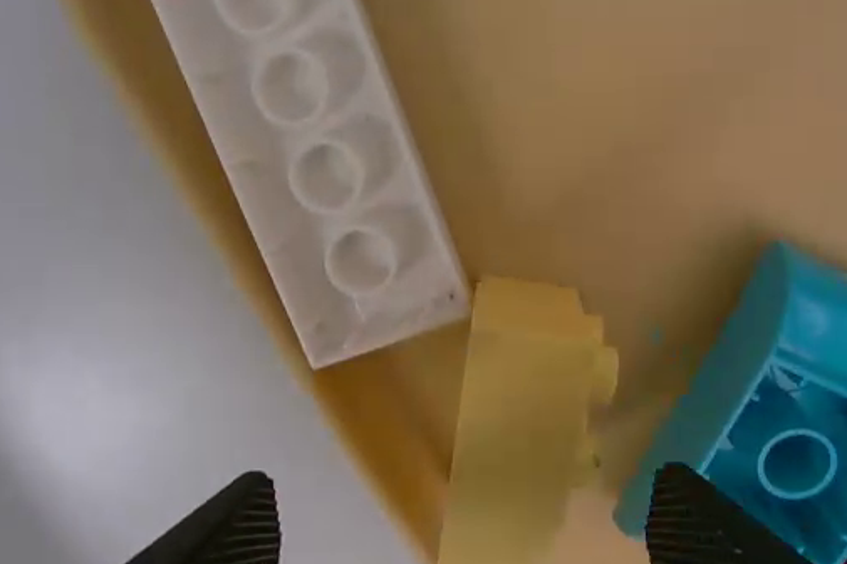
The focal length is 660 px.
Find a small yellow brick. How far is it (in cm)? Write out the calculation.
Location: (517, 430)
Edge pixels: (454, 433), (590, 453)
Size in the image = √((590 - 454)² + (453 - 433)²) = 137 px
Actual size ≈ 2.3 cm
Distance from the camera = focal length · actual size / size in the image = 660 · 2.3 / 137 = 11.1 cm
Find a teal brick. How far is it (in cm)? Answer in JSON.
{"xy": [800, 412], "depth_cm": 11.2}
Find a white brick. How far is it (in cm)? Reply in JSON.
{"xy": [284, 83], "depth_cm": 11.5}
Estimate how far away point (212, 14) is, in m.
0.112
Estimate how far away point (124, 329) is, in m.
0.138
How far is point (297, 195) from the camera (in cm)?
11.6
